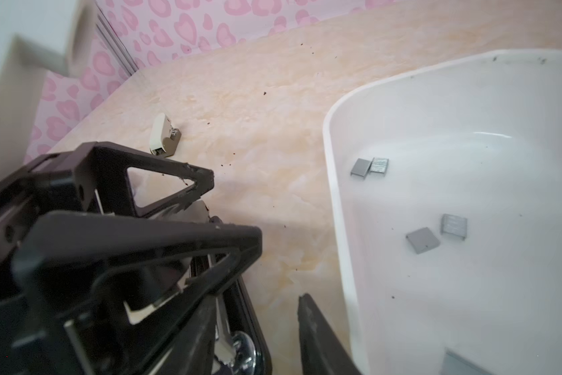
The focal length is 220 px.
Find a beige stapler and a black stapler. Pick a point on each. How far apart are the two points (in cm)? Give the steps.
Beige stapler: at (163, 138), depth ≈ 34.2 cm
Black stapler: at (241, 355), depth ≈ 13.8 cm
Difference across the image ≈ 20.6 cm
Depth difference = 34.2 − 13.8 = 20.4 cm
Distance = √(difference across the image² + depth difference²) = √(20.6² + 20.4²) = 29.0 cm
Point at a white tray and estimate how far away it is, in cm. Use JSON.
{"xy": [328, 134], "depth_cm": 17.1}
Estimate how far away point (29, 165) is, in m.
0.11
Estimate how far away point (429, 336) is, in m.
0.13
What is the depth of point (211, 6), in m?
0.58
